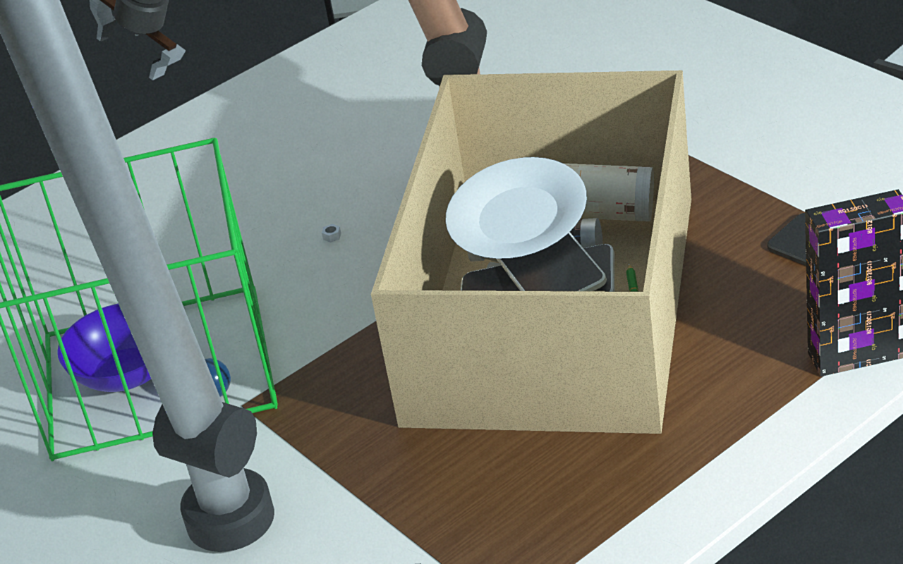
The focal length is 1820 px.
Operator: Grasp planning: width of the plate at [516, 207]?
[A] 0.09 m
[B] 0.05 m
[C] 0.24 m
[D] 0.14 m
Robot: [D] 0.14 m
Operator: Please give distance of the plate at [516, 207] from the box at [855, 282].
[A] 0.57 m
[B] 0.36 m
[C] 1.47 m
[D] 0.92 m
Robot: [B] 0.36 m
